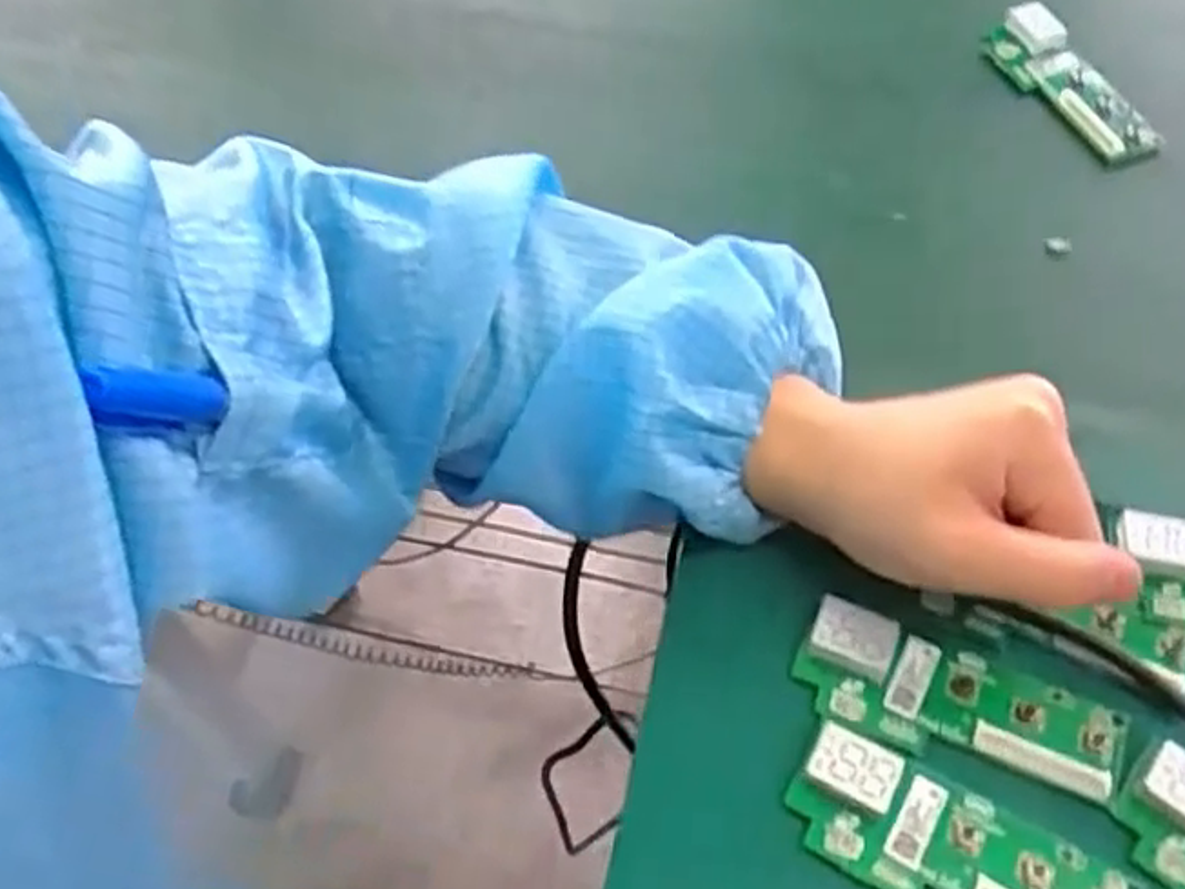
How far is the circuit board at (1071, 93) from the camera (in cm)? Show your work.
Edge pixels: (1005, 11), (1157, 154)
Physical size ≈ 9.8 cm
Size in the image = √((1157 − 1005)² + (154 − 11)²) = 209 px
Focal length ≈ 1120 px
Distance = focal length × physical size / size in the image = 1120 × 9.8 / 209 = 52.5 cm
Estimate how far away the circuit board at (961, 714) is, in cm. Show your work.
Edge pixels: (798, 649), (1117, 778)
Physical size ≈ 10.7 cm
Size in the image = √((1117 − 798)² + (778 − 649)²) = 344 px
Distance = focal length × physical size / size in the image = 1120 × 10.7 / 344 = 34.8 cm
